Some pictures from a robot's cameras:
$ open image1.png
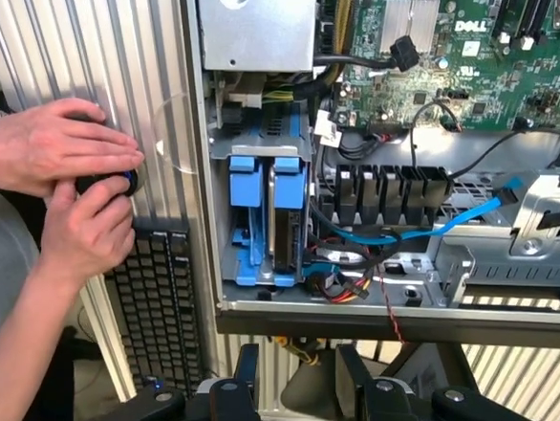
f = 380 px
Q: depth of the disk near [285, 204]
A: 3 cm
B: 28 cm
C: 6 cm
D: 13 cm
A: B
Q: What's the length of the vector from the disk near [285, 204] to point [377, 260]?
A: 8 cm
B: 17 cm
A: A
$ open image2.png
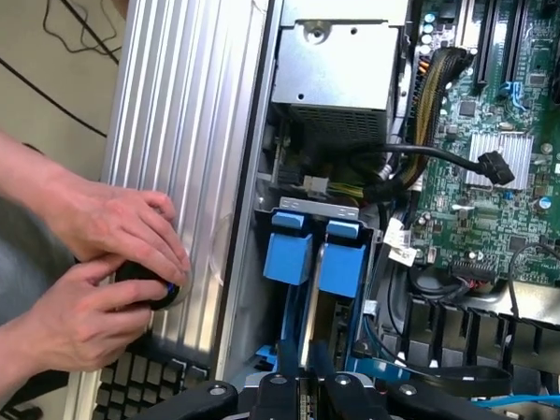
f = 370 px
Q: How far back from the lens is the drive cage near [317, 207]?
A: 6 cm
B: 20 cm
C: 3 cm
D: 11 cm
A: B
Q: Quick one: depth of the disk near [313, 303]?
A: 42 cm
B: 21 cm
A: B
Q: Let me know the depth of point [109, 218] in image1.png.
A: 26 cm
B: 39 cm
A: B
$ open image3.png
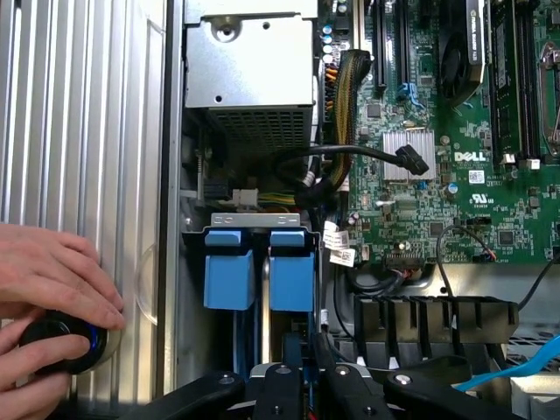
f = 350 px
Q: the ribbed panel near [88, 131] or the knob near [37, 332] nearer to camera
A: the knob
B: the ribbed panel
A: A
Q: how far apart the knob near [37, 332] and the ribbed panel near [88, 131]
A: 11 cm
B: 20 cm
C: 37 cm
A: B
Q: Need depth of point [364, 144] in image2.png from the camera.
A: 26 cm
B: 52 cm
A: A
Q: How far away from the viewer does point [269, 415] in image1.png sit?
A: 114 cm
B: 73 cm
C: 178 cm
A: B
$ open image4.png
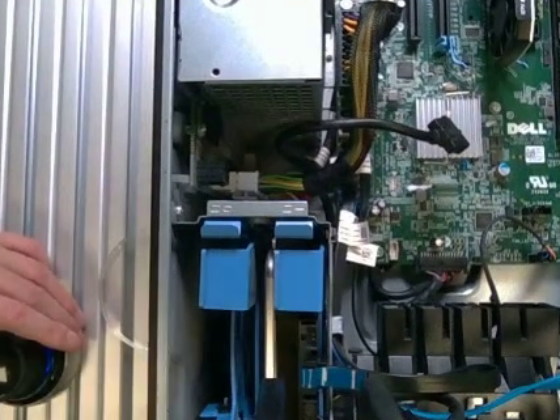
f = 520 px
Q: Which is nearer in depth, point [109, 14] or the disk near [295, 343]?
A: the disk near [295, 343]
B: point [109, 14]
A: A
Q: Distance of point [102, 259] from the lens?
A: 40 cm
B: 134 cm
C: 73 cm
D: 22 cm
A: A
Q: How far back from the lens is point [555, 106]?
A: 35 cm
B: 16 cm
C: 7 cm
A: A
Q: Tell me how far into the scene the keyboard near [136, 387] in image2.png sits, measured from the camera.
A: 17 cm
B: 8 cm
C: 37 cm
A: C
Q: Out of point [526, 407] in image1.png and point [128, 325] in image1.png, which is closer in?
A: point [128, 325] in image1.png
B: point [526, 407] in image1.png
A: A
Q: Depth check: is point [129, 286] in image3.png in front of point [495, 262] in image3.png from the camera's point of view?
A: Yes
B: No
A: B
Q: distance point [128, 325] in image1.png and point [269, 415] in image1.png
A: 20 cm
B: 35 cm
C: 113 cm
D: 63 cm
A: B
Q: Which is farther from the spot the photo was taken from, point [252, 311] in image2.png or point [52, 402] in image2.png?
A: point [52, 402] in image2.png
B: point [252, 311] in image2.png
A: A
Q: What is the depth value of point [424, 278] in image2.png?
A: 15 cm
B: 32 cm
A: B
